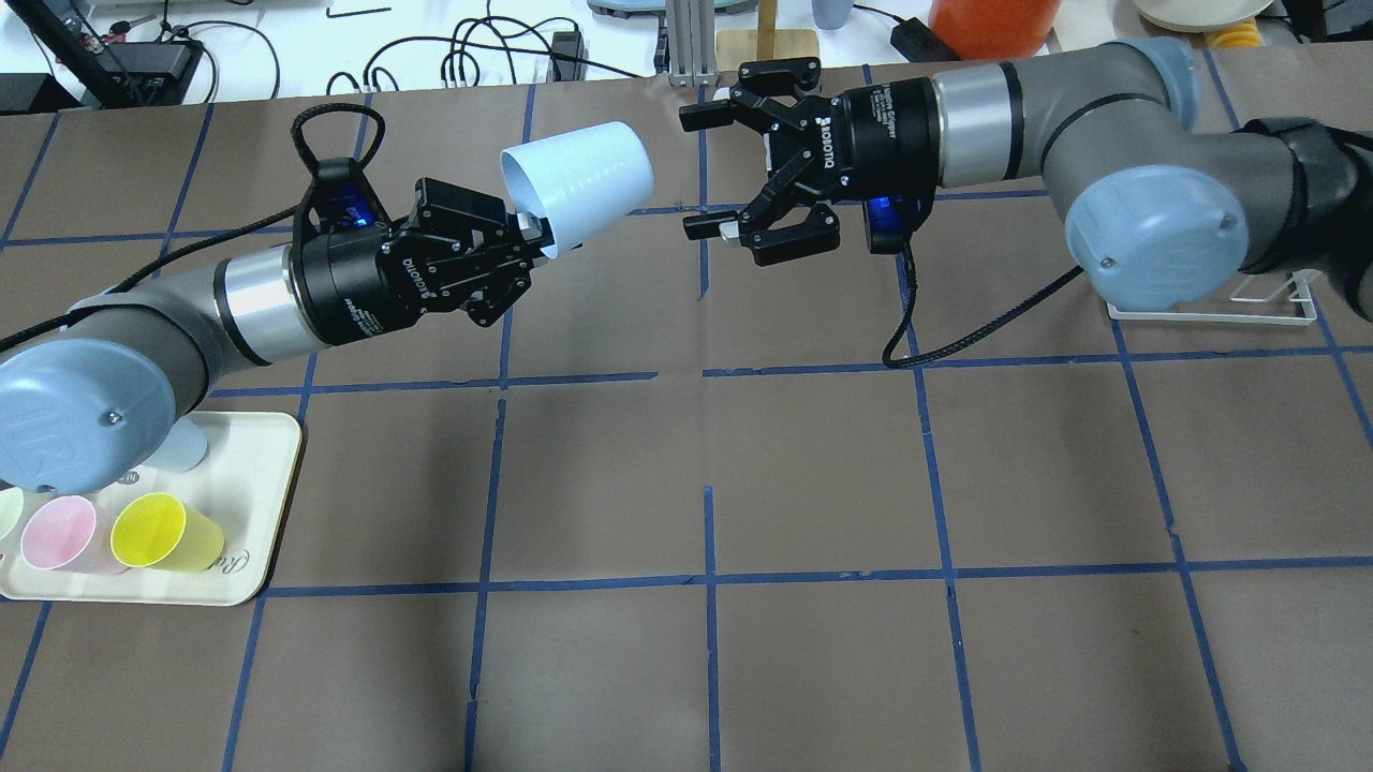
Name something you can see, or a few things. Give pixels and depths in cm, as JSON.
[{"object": "pink plastic cup", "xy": [64, 533], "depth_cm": 79.8}, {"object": "yellow plastic cup", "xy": [159, 531], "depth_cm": 80.7}, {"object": "aluminium frame post", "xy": [691, 24], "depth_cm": 97.4}]
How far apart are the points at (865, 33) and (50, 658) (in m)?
1.348
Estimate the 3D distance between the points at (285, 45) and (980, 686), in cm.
140.9
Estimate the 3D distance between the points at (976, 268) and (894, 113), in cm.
49.6
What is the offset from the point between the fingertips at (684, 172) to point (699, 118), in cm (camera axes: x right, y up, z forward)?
1.1, 4.3, 1.1
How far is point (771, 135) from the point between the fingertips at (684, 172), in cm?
6.6
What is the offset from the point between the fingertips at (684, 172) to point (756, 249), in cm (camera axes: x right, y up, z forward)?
4.8, -6.2, -3.9
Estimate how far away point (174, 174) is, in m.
1.057
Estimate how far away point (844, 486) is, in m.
0.821
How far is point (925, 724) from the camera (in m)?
0.717
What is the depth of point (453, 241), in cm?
50.3
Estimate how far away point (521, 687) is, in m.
0.749
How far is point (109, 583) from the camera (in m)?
0.812
